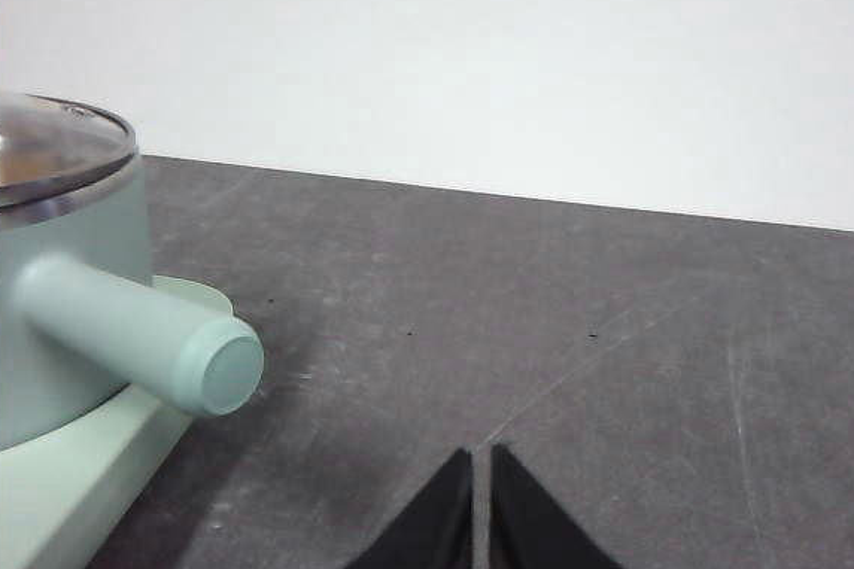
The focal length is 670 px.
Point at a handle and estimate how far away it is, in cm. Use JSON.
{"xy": [195, 356], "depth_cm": 19.1}
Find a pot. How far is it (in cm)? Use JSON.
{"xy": [84, 326], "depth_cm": 21.2}
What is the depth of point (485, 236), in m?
0.621
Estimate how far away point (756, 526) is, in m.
0.321
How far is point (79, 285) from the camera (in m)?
0.220
